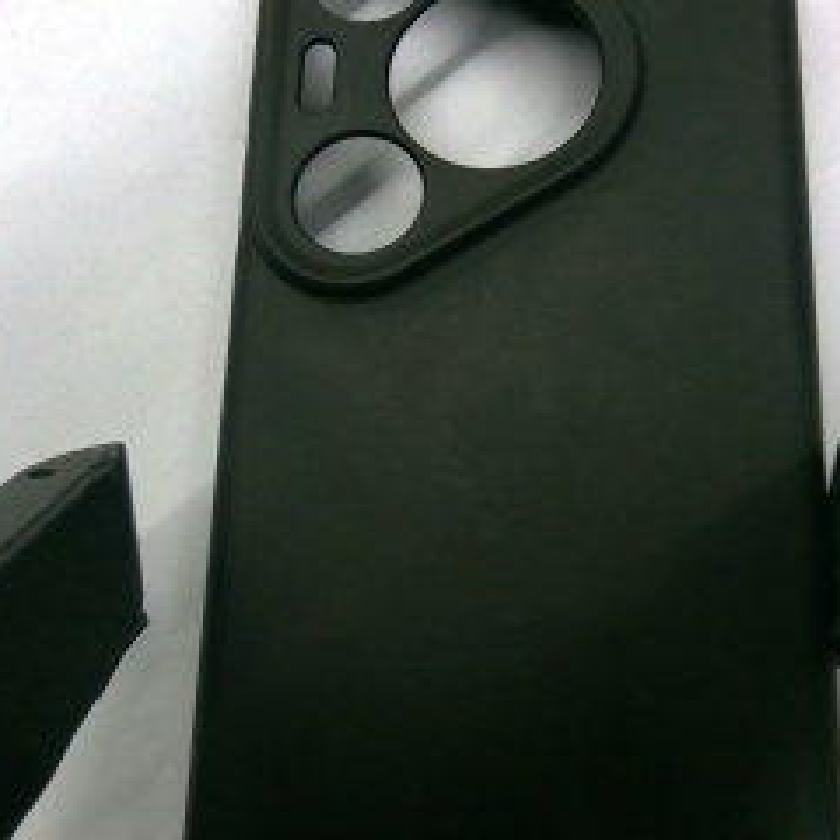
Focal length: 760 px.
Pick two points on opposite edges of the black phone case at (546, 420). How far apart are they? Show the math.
Actual size ~ 7.7 cm
Opposite edges: (225, 420), (817, 420)
Size in the image = 817 - 225 = 592 px
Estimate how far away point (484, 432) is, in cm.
9.1
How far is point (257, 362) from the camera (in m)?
0.108
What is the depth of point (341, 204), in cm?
11.5
